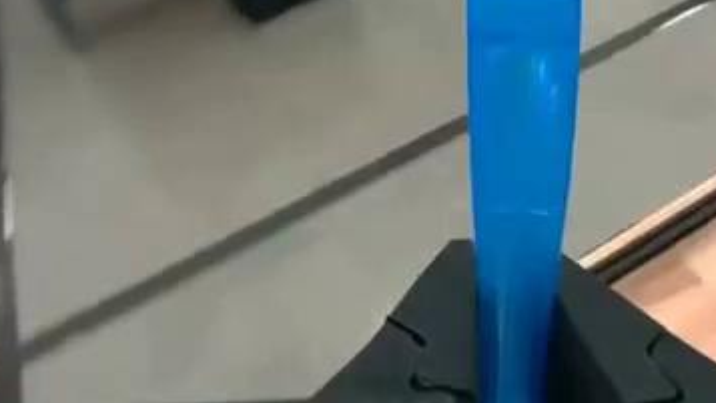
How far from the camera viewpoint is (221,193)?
2103mm

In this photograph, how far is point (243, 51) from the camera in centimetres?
260.1

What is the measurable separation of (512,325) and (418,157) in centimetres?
194.0

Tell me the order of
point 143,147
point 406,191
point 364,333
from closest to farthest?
1. point 364,333
2. point 406,191
3. point 143,147

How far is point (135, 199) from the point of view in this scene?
2.183 m

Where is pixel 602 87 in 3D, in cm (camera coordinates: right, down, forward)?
(79.8, -37.2, 201.3)

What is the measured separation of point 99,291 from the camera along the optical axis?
1.953 m

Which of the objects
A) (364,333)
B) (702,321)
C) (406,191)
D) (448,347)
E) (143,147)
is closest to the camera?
(448,347)

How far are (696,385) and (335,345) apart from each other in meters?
1.615

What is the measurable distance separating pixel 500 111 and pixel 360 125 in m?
2.098

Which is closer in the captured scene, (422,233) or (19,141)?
(422,233)

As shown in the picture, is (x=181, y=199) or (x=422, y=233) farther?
(x=181, y=199)

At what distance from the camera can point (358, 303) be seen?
1.703 m

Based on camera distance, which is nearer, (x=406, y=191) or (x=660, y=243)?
(x=660, y=243)

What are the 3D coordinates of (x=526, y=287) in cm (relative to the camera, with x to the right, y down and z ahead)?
(2.2, 1.1, 8.2)

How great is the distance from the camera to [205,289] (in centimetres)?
186.1

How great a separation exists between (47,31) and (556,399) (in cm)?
337.7

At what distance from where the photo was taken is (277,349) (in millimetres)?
1673

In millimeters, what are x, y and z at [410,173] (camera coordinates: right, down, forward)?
(163, -86, 1967)

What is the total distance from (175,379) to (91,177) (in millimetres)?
913

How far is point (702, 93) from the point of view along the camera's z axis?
6.184 ft

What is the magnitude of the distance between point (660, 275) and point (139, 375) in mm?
1439

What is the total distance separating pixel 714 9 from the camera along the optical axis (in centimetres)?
213.2
